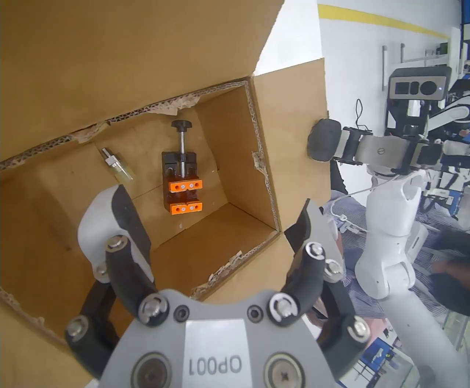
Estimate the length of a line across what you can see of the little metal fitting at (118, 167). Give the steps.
True size ≈ 6.3 cm
Edges: (103, 148), (129, 181)
Apparent size = √((129 − 103)² + (181 − 148)²) = 42 px
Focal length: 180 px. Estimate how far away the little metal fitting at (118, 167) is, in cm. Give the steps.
Depth = focal length × true size ÷ apparent size = 180 × 6.3 ÷ 42 = 27.0 cm
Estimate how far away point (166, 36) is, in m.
0.10
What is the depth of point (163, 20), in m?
0.09
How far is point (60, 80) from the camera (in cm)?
8.9
